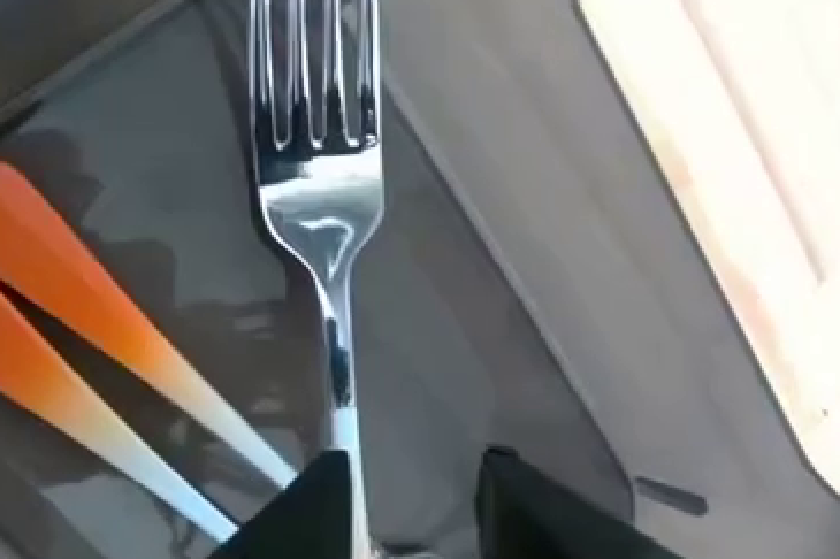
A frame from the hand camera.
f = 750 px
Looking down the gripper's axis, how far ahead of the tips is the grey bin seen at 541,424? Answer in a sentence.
The axial distance from the jaws to the grey bin seen at 541,424 is 7.5 centimetres.
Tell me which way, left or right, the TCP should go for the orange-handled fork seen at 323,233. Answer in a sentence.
To center on the orange-handled fork seen at 323,233, the arm must translate left.
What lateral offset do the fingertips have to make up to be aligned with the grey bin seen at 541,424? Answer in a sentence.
Taken left-right from the claw, the grey bin seen at 541,424 is located 3.8 centimetres to the right.
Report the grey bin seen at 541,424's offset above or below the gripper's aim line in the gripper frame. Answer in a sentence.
The up/down offset of the grey bin seen at 541,424 from the tool axis, in the tool frame, is 2.9 centimetres down.
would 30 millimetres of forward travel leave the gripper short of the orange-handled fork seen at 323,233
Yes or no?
yes
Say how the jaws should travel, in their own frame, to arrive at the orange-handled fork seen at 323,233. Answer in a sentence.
The TCP reaches the orange-handled fork seen at 323,233 after a tool-frame translation of 1.6 centimetres to the left, 2.3 centimetres up and 5.9 centimetres forward.
